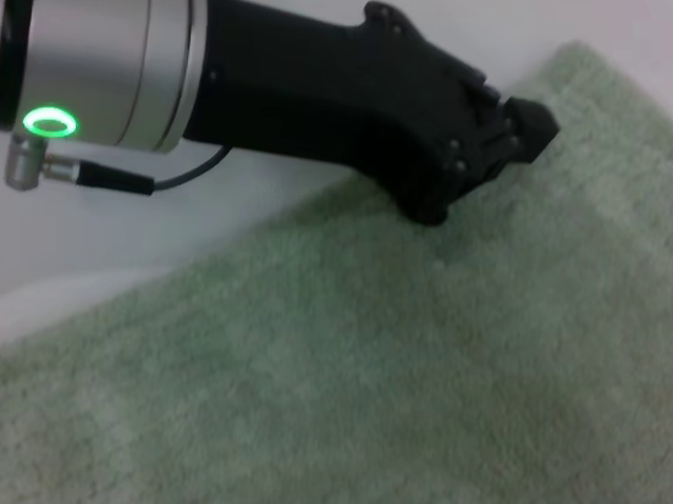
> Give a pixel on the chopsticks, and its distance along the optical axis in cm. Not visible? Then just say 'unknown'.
unknown
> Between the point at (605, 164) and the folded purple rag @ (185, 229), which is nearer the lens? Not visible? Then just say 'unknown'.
unknown
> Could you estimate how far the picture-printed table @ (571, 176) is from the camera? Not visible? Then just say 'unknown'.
unknown
> What's the z-distance of the cloth @ (352, 387) from the camera? Not visible? Then just say 'unknown'.
25 centimetres
